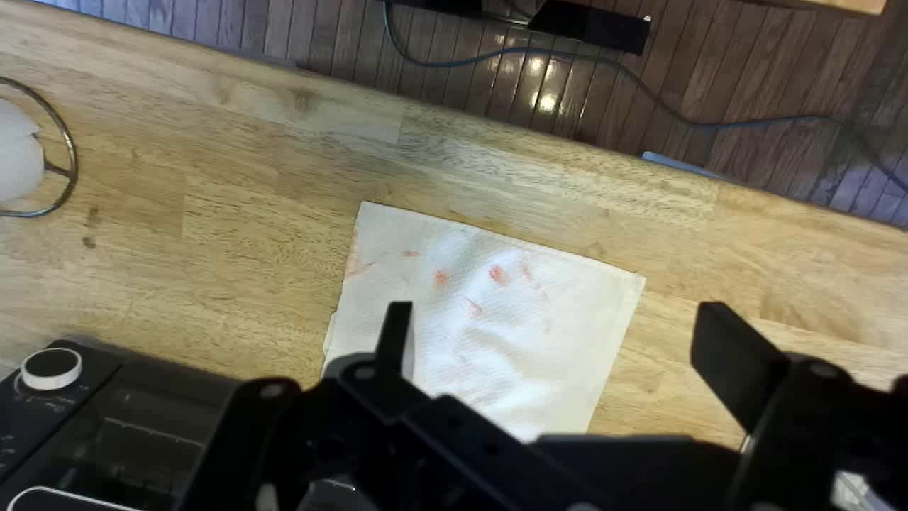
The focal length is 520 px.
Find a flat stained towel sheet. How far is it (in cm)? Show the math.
Location: (496, 319)
Edges: (341, 290), (612, 365)
Apparent size = sqrt((612 - 341)^2 + (365 - 290)^2) = 281 px
True size: about 27.6 cm
Depth = focal length * true size / apparent size = 520 * 27.6 / 281 = 51.1 cm
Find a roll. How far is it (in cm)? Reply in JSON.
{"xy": [18, 153], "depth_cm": 44.2}
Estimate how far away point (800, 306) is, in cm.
49.2
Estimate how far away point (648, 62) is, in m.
1.285
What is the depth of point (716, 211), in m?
0.470
